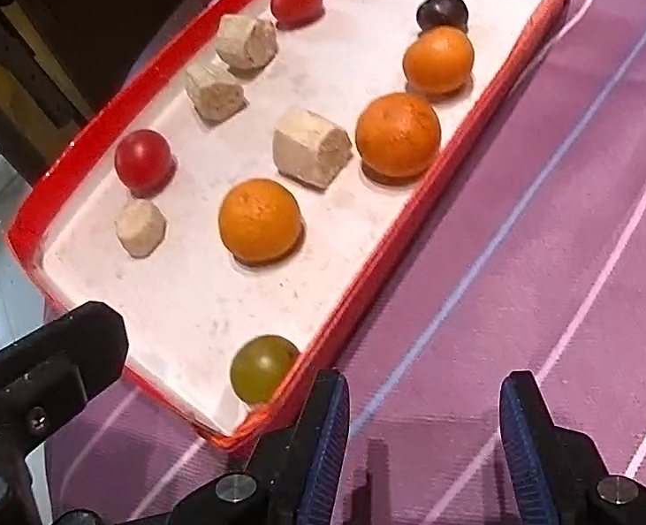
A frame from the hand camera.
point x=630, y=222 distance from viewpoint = 18cm
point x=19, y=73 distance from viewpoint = 108cm
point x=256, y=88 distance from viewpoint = 30cm
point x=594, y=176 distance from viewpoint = 20cm
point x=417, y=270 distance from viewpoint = 20cm
